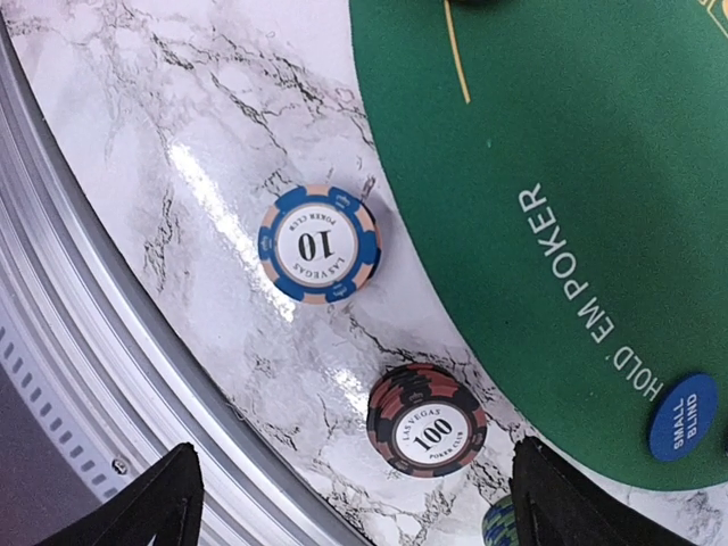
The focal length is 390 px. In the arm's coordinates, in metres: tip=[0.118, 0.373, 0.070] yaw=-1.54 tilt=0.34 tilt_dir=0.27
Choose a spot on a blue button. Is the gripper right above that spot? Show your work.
Blue button: pixel (680, 408)
Spot straight below the gripper: (368, 389)
Offset right in the image ≈ 0.152 m
Offset up in the image ≈ -0.022 m
Image right, in the arm's axes = (cos(yaw), sin(yaw)) = (cos(-1.54), sin(-1.54)) = (0.031, -1.000)
Image up, in the arm's axes = (-sin(yaw), cos(yaw)) = (1.000, 0.031)
Move = offset right × image right + offset up × image up = 0.152 × (0.031, -1.000) + (-0.022) × (1.000, 0.031) = (-0.017, -0.153) m
Target = tip + move = (0.118, 0.373) + (-0.017, -0.153) = (0.101, 0.220) m
Length of the move = √((-0.017)² + (-0.153)²) = 0.154 m
Lined up (within 0.02 m)? 0.154 ≥ 0.02, so no
